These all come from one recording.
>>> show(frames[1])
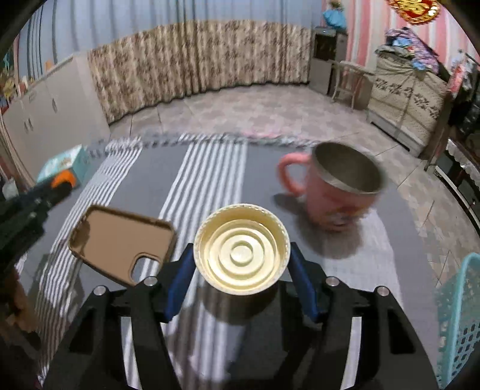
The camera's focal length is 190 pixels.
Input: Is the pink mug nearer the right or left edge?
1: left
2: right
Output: 2
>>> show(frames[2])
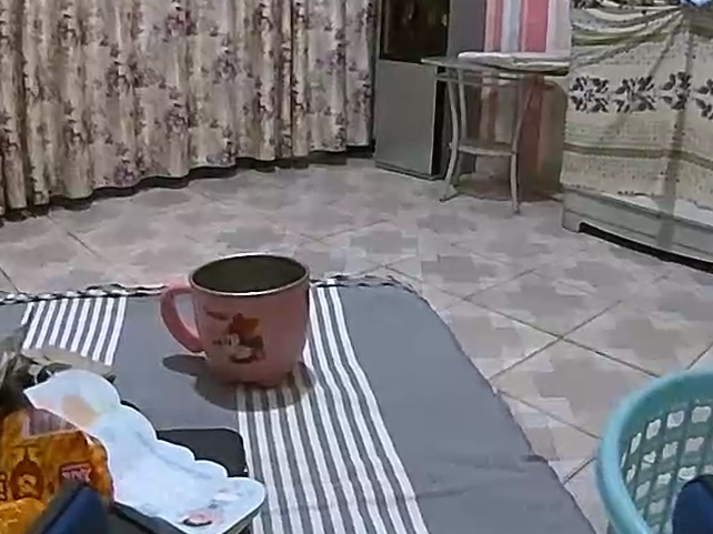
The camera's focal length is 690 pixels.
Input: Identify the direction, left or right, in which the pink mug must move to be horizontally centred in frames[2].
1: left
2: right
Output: 2
